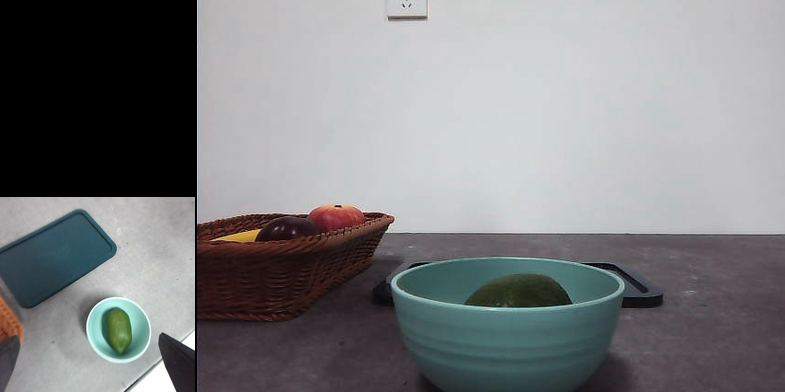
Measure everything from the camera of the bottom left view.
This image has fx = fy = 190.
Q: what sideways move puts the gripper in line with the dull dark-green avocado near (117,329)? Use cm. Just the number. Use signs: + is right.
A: +5.0
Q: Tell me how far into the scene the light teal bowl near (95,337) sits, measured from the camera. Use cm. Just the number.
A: 37.7
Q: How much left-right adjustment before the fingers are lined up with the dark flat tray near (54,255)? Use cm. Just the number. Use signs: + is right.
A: -8.7
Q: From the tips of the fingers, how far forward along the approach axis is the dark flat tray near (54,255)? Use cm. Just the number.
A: 34.9
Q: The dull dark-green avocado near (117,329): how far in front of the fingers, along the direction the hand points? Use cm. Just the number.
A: 20.9
